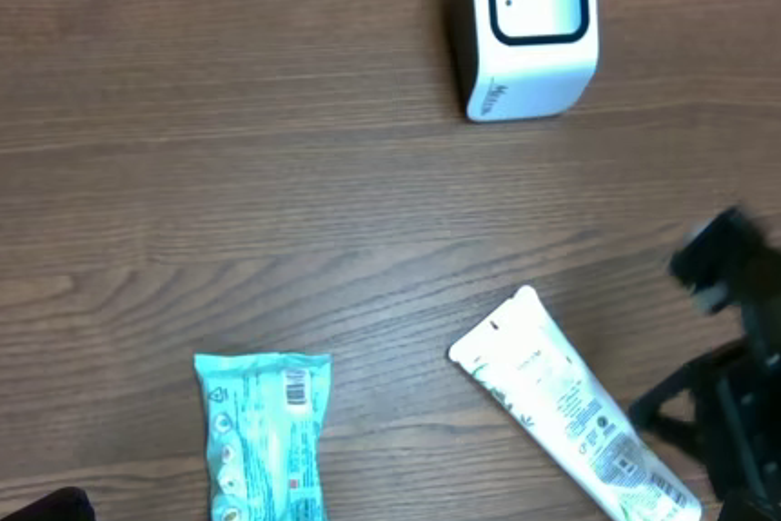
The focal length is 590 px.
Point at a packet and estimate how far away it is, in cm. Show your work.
Position in the image: (266, 391)
Edge pixels: (207, 465), (316, 461)
Apparent span = sqrt((316 - 207)^2 + (465 - 461)^2) = 109 px
True span ≈ 6.6 cm
Depth = focal length * true span / apparent span = 590 * 6.6 / 109 = 35.7 cm
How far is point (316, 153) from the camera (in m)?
0.421
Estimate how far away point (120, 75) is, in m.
0.407
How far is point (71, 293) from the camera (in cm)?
37.5
